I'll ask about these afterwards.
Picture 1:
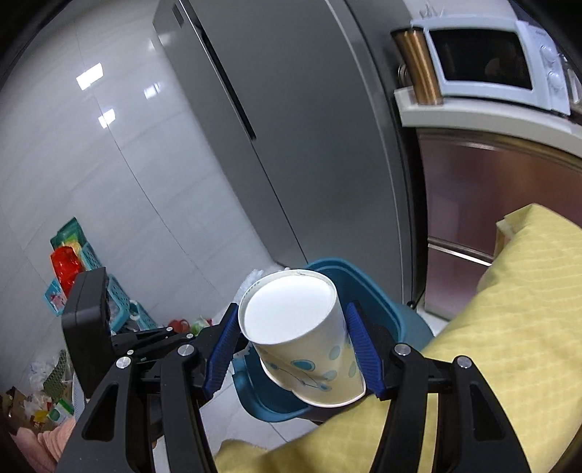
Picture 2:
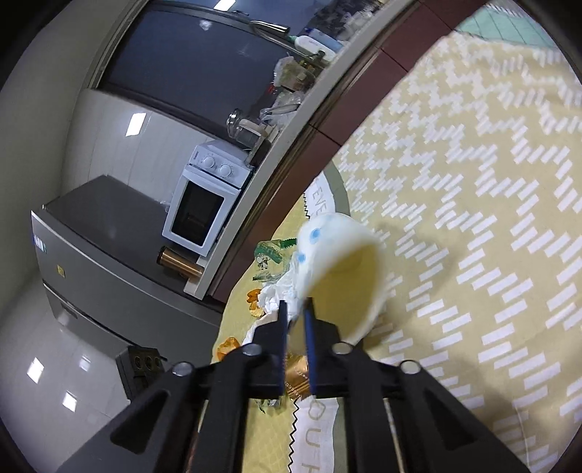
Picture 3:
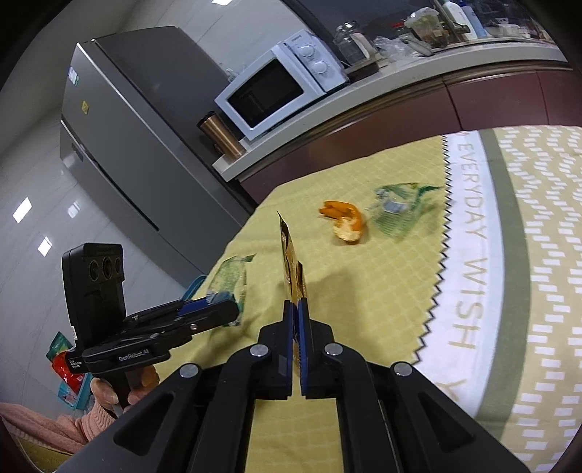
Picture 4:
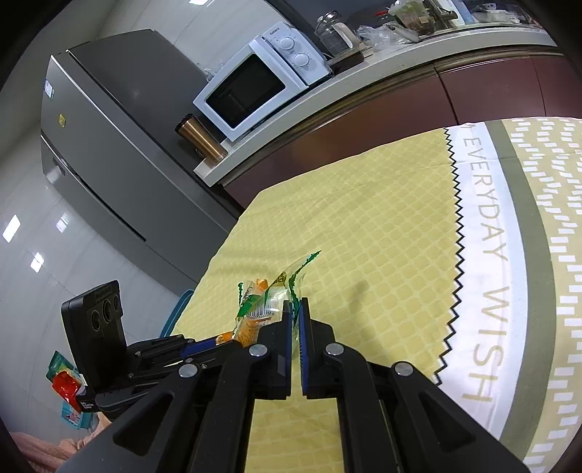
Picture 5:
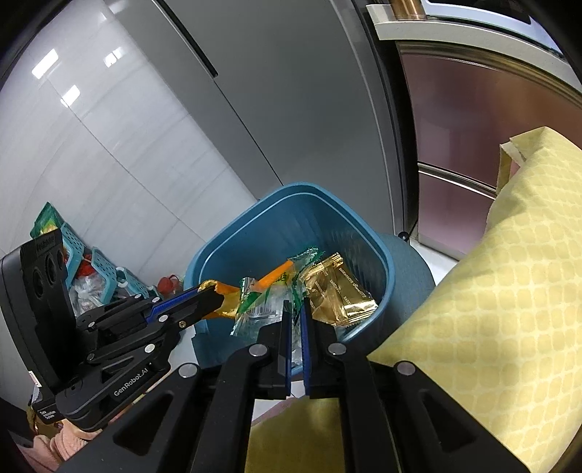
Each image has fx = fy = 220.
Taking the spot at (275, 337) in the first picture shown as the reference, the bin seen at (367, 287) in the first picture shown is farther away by 159 mm.
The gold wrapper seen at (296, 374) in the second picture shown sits 156 mm from the camera.
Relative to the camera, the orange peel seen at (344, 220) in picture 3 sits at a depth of 229 mm.
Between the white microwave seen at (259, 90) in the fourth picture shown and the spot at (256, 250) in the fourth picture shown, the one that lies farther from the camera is the white microwave seen at (259, 90) in the fourth picture shown.
